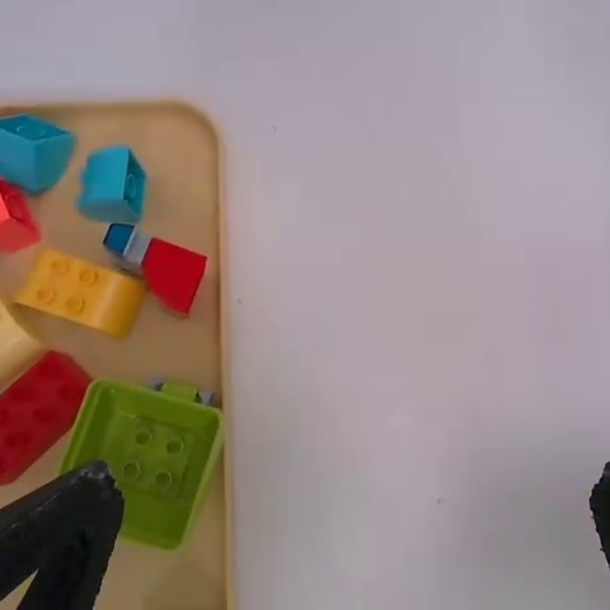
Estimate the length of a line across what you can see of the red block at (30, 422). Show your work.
True span: about 3.6 cm
Edge pixels: (3, 393), (51, 445)
Span in the image = sqrt((51 - 3)^2 + (445 - 393)^2) = 71 px
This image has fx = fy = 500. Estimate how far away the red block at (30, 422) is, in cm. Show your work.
Depth = focal length * true span / span in the image = 500 * 3.6 / 71 = 25.4 cm
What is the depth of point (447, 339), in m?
0.29
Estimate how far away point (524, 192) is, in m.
0.32
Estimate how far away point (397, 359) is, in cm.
28.9
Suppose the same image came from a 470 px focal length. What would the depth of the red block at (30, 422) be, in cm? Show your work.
Depth = focal length * true span / span in the image = 470 * 3.6 / 71 = 23.8 cm
